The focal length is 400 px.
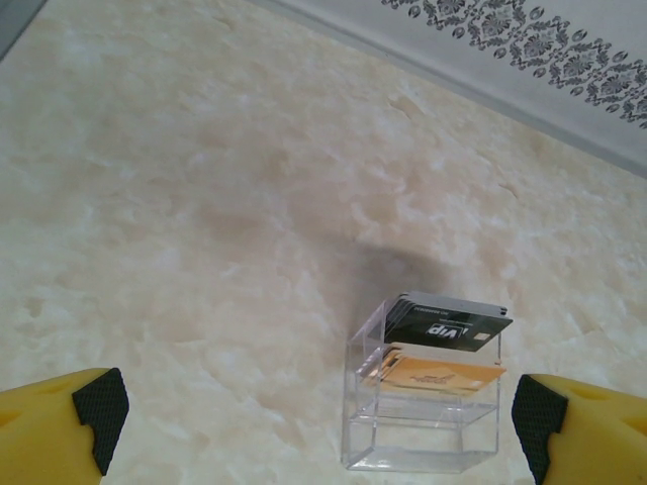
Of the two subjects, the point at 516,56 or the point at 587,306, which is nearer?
the point at 587,306

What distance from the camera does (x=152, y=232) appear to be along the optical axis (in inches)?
12.32

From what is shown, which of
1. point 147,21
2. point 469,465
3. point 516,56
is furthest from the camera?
point 516,56

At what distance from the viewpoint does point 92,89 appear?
0.340 meters

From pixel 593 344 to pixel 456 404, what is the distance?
0.198m

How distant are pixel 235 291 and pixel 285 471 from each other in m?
0.137

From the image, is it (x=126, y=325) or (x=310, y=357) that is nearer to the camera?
(x=126, y=325)

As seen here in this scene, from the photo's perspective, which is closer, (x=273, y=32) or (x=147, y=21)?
(x=147, y=21)

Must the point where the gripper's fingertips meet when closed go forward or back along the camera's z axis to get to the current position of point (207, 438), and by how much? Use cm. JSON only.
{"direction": "forward", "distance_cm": 18.0}

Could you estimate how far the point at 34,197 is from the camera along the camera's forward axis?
29.5 centimetres

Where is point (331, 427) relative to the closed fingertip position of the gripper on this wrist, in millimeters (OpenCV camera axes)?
(10, 105, 209)

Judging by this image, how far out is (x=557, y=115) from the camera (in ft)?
1.761

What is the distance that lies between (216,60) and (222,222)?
6.97 inches

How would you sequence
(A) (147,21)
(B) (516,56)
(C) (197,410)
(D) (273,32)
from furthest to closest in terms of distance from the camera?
(B) (516,56)
(D) (273,32)
(A) (147,21)
(C) (197,410)

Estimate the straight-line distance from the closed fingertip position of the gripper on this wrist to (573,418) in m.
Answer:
0.051

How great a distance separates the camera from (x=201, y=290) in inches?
12.18

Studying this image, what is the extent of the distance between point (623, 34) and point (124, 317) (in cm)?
57.4

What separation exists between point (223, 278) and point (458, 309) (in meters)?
0.180

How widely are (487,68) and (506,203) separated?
7.18 inches

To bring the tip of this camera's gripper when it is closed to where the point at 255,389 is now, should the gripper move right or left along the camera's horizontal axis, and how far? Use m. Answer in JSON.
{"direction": "left", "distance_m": 0.047}

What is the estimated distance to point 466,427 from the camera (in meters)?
0.335

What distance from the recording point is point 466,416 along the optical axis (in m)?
0.334

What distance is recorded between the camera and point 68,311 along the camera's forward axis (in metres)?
0.275

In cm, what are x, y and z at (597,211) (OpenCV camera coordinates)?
(35.6, -4.3, 49.8)

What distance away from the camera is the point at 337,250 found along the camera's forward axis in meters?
0.360

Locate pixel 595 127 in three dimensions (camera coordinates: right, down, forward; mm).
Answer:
(386, -163, 543)

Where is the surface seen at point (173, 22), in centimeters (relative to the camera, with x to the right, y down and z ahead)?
(-14.3, -22.3, 39.4)
